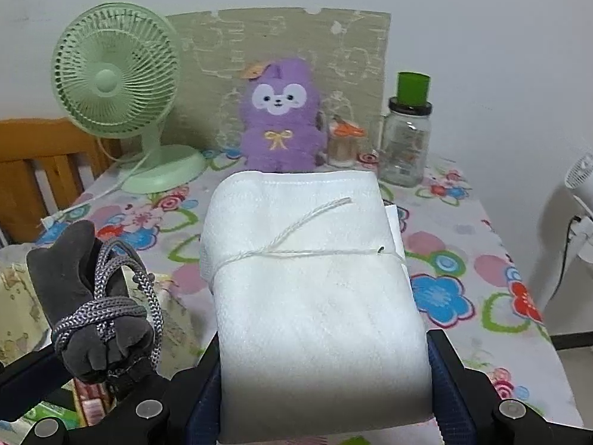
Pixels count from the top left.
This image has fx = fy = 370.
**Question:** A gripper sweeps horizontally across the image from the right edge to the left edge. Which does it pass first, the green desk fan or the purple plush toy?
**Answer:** The purple plush toy

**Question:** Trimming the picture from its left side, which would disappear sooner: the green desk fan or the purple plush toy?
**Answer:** The green desk fan

